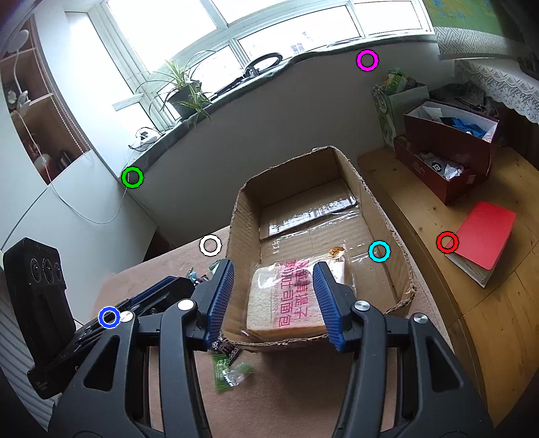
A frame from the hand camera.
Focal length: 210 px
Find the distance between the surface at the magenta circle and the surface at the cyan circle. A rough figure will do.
70cm
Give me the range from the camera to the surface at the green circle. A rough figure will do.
76cm
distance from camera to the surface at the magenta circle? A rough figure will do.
53cm
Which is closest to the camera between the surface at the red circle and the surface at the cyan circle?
The surface at the cyan circle
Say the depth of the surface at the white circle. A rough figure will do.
38cm
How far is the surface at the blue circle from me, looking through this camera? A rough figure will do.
13cm
